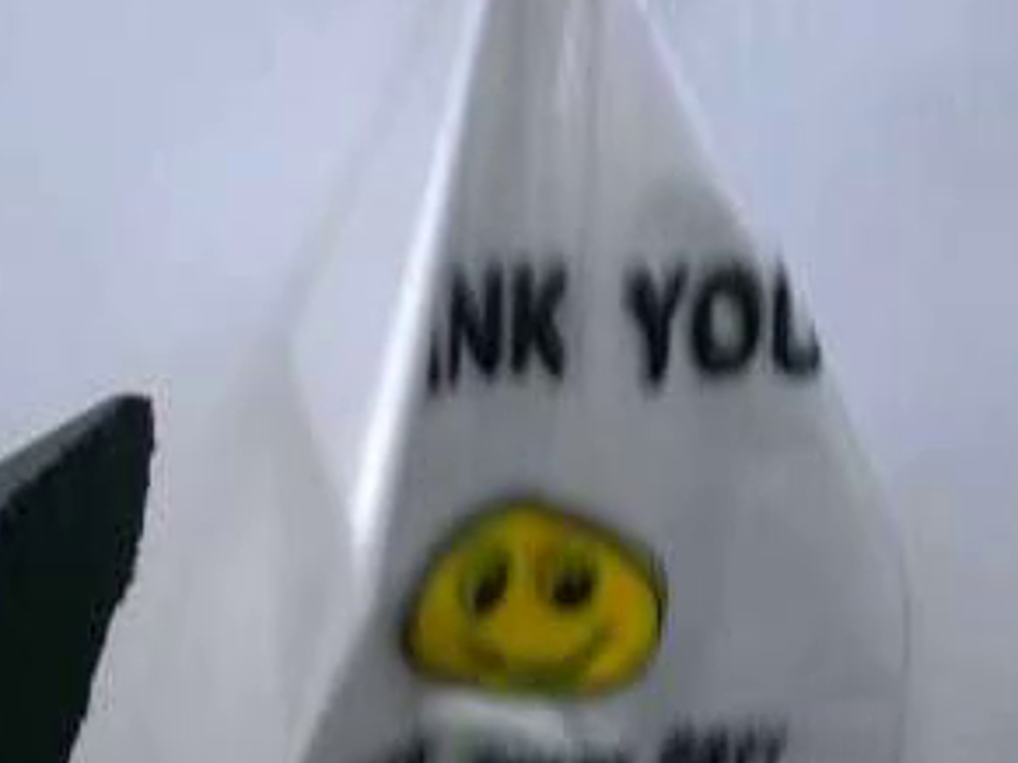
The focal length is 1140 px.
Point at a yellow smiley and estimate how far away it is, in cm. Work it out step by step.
Location: (533, 603)
Opposite edges: (421, 579), (658, 622)
Apparent span = √((658 - 421)² + (622 - 579)²) = 241 px
Actual span ≈ 9.5 cm
Depth = focal length · actual span / apparent span = 1140 · 9.5 / 241 = 44.9 cm
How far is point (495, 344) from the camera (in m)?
0.434
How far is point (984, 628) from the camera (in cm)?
60.0
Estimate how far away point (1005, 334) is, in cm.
55.8
